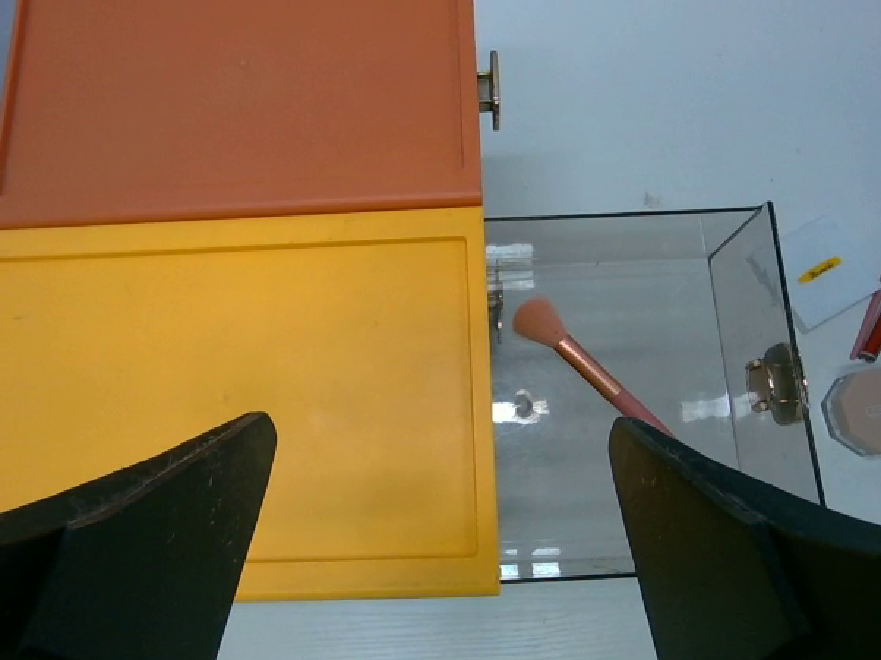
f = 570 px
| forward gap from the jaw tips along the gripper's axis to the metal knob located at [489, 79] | 20.2 cm |
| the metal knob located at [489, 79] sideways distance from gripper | 1.8 cm right |
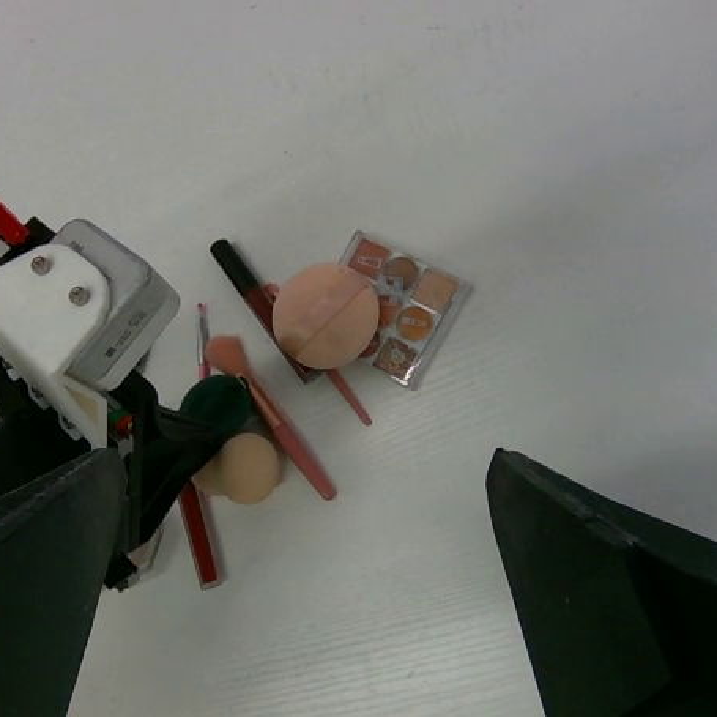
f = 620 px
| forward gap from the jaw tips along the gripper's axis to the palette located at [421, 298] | 16.8 cm |
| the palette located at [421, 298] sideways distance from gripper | 6.3 cm right |
